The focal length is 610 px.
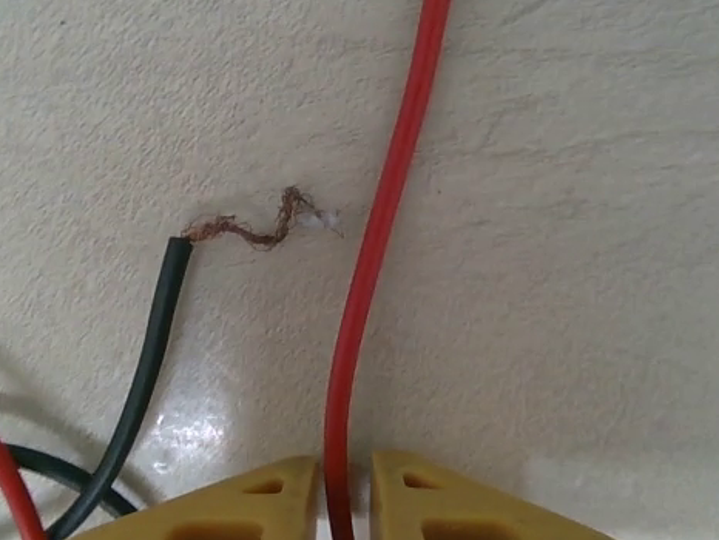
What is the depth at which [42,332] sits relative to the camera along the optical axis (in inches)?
3.60

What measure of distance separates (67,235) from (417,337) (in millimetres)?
52

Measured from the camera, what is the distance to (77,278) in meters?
0.088

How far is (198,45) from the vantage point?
77mm

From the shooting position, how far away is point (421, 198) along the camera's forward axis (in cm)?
8.1

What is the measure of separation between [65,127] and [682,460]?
0.326 feet

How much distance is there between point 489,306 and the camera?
8.4 cm

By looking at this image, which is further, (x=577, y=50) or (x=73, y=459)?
(x=73, y=459)

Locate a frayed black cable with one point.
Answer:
[153,358]

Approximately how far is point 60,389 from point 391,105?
0.067 metres

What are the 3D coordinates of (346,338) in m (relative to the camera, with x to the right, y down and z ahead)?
(-0.002, 0.010, 0.085)

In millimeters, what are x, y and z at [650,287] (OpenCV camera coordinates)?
(39, 2, 82)

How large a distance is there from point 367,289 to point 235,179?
0.077 ft

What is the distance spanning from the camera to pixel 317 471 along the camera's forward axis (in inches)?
3.46

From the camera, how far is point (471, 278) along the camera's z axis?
0.274ft

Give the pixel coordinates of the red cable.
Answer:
(384, 204)

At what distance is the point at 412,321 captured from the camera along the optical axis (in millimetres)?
86
